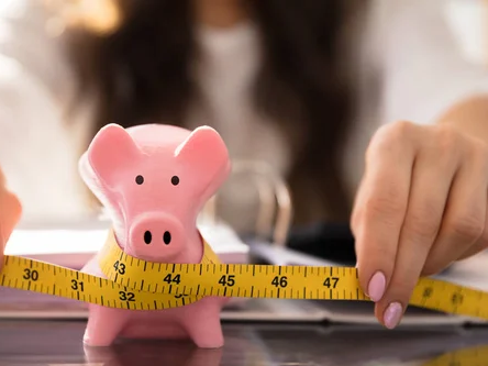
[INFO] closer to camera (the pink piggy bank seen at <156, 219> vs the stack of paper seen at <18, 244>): the pink piggy bank
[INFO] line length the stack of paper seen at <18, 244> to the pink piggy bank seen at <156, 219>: 16.5 cm
